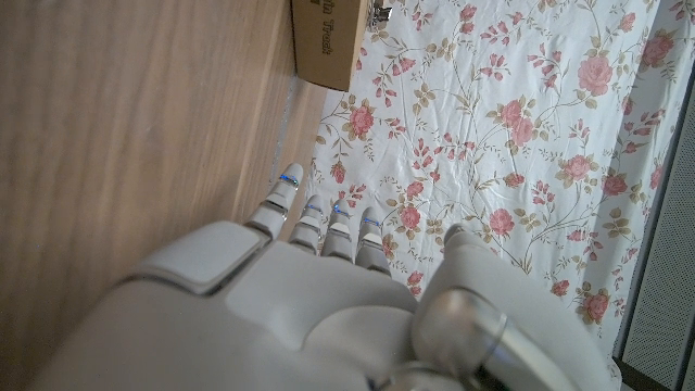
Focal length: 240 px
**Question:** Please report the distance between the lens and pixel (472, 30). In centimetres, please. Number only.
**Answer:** 56.5

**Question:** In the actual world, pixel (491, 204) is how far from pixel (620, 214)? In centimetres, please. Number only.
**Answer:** 32.2

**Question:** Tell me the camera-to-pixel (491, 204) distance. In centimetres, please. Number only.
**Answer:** 59.8

